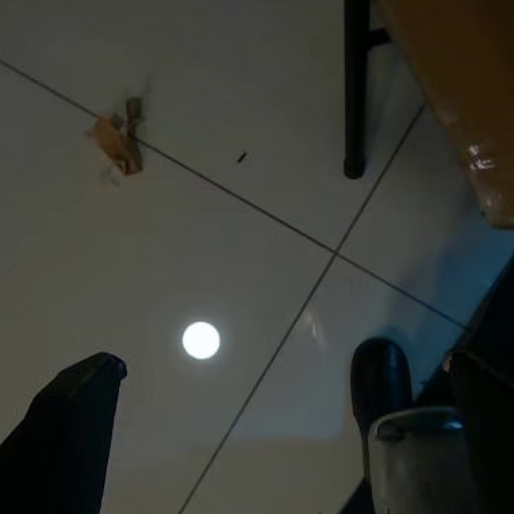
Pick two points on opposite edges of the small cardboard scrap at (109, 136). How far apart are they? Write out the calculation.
Actual size: about 5.3 cm
Opposite edges: (91, 136), (134, 136)
Apparent size = 134 - 91 = 43 px
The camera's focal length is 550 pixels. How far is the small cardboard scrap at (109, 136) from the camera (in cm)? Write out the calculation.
Depth = focal length * actual size / apparent size = 550 * 5.3 / 43 = 67.8 cm
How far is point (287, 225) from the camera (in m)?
0.660
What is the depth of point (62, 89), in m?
0.668
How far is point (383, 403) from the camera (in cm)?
63.5
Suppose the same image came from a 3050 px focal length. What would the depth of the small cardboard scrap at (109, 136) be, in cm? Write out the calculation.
Depth = focal length * actual size / apparent size = 3050 * 5.3 / 43 = 375.9 cm
